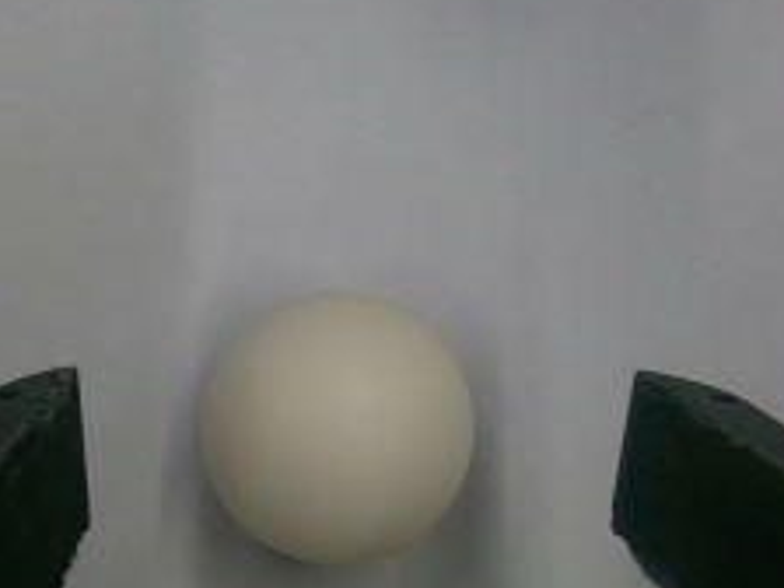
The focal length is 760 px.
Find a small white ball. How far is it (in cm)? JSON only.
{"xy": [337, 428], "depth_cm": 10.1}
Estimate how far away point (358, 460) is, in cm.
10.1
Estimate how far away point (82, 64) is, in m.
0.153
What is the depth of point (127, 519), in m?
0.139
